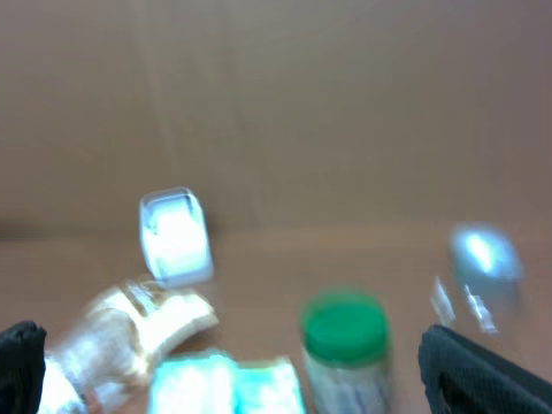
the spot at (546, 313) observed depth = 38.5 centimeters
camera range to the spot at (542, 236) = 52.0 centimeters
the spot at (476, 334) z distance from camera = 37.0 centimeters
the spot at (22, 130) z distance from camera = 68.9 centimeters
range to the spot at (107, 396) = 34.1 centimeters
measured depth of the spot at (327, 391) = 27.8 centimeters
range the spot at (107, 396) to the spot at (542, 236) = 55.8 centimeters
